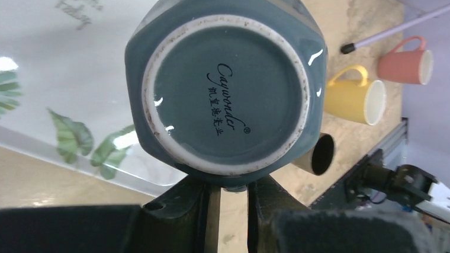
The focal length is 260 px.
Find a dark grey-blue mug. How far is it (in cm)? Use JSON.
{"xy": [227, 51], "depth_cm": 6.5}
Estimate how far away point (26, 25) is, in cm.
21.3
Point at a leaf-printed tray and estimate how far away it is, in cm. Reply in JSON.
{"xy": [70, 13], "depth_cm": 23.0}
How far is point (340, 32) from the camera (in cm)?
52.8
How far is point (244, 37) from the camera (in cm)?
6.4
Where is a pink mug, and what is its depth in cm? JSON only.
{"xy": [405, 66], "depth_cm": 60.3}
